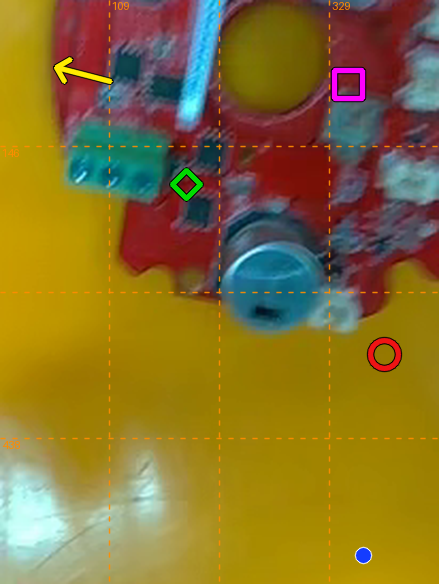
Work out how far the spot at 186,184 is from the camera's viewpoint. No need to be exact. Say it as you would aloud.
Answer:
Fifteen centimetres
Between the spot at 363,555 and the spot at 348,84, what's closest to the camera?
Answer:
The spot at 348,84
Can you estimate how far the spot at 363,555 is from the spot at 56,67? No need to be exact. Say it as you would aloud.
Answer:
Thirteen centimetres
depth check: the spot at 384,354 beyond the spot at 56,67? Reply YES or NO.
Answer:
YES
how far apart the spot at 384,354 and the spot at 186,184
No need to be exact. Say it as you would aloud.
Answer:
Six centimetres
